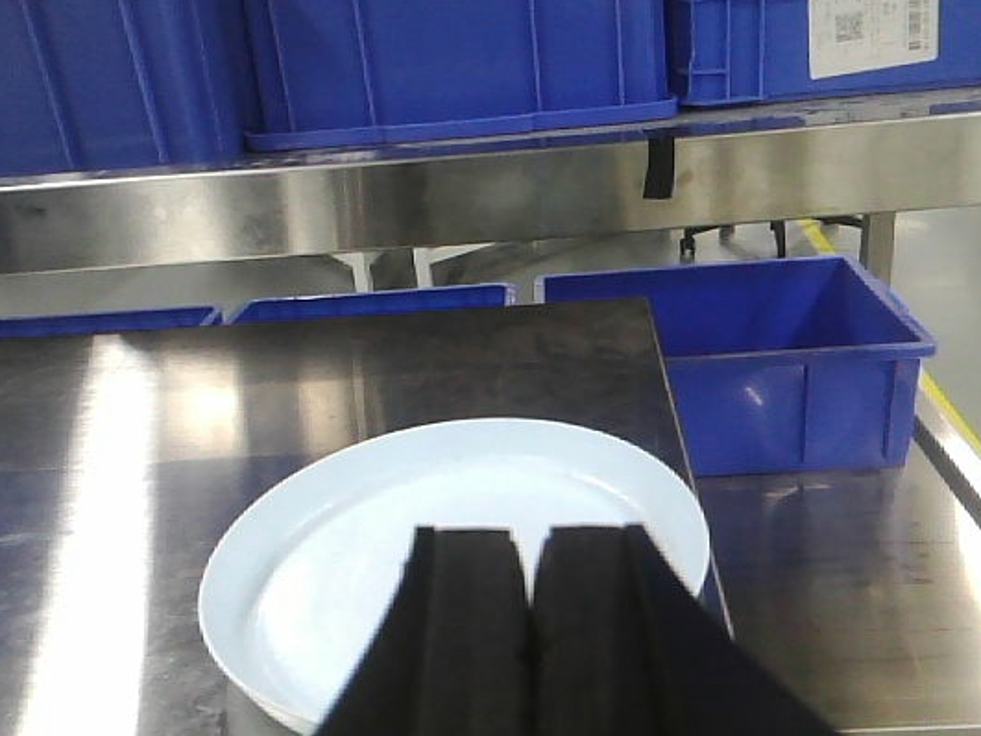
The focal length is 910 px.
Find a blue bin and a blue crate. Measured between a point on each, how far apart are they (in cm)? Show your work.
Blue bin: pixel (390, 36), depth ≈ 73.3 cm
Blue crate: pixel (793, 355), depth ≈ 107.4 cm
Gap across the image ≈ 49.8 cm
Depth gap = 107.4 − 73.3 = 34.1 cm
Total distance = √(gap across the image² + depth gap²) = √(49.8² + 34.1²) = 60.4 cm
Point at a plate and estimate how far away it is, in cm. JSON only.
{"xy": [300, 581], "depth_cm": 35.8}
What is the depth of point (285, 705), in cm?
29.7
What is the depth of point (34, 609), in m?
0.360
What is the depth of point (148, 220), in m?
0.604
